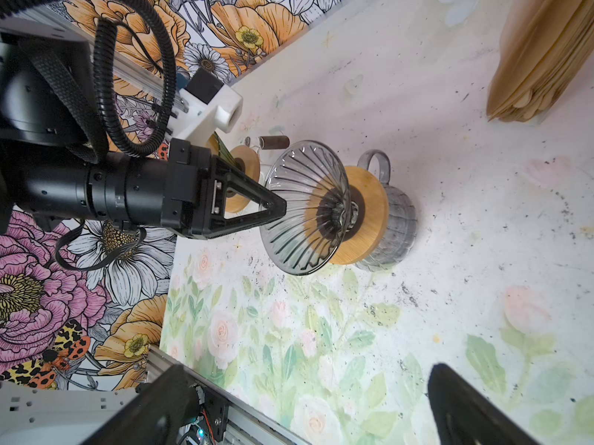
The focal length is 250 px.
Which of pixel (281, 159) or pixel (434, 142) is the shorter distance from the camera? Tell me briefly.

Pixel (281, 159).

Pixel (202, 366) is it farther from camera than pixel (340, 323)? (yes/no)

Yes

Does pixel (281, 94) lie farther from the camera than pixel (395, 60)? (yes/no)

Yes

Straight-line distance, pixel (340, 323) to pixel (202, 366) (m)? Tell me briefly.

About 0.376 m.

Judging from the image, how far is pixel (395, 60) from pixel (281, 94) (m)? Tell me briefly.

Around 0.258 m, point to point.

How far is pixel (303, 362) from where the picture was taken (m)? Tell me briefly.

Estimated at 0.383 m.

